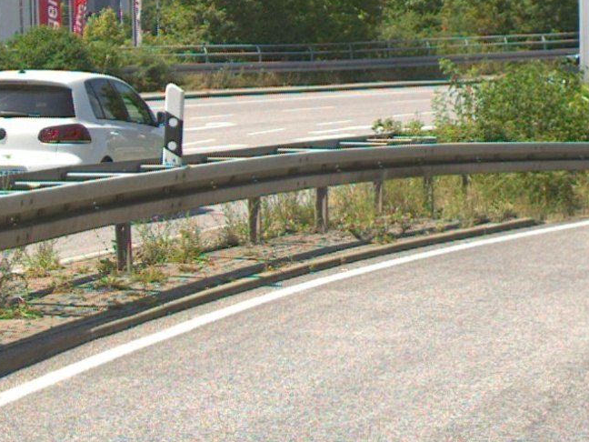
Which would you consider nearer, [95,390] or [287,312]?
[95,390]

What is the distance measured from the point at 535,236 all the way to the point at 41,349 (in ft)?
44.1

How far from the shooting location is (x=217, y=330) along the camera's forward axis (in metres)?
18.5

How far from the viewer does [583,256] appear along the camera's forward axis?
87.0 ft

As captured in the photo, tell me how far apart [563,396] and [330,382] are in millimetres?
1204

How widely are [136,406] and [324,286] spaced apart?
7873mm

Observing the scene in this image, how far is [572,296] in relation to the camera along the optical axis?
22.1 meters

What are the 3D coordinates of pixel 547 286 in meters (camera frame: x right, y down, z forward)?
(1.87, 0.48, 23.07)

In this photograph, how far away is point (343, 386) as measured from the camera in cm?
1564

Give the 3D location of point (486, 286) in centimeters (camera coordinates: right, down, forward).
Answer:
(140, 47, 2281)

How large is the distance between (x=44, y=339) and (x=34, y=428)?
11.1 ft

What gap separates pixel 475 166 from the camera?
97.4 ft

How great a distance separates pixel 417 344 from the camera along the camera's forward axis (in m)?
18.0

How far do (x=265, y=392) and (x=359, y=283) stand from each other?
24.7 feet

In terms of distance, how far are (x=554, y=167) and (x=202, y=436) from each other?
19240 millimetres

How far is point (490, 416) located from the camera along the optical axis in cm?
1455

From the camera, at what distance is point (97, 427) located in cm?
1358

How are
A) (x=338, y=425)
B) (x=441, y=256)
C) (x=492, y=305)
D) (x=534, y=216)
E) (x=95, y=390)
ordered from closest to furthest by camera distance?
(x=338, y=425)
(x=95, y=390)
(x=492, y=305)
(x=441, y=256)
(x=534, y=216)

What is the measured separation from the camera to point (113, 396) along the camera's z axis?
14826mm

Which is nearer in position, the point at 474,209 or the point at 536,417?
the point at 536,417

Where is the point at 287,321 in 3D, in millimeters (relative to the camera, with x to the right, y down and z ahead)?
(-44, 614, 19248)

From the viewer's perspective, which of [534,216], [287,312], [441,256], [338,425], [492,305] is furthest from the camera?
[534,216]

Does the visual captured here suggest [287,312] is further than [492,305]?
No
